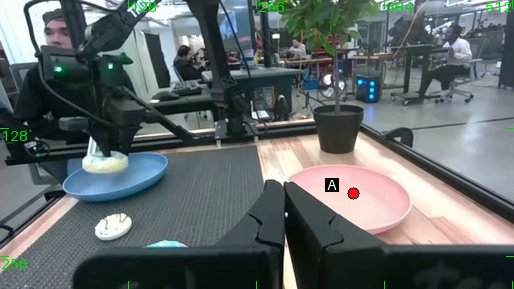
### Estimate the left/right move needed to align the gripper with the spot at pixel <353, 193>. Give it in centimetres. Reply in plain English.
Something like 15.1 centimetres right.

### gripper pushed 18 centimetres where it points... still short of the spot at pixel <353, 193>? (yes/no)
yes

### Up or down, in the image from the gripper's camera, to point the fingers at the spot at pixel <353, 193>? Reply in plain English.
Down, as the camera sees it.

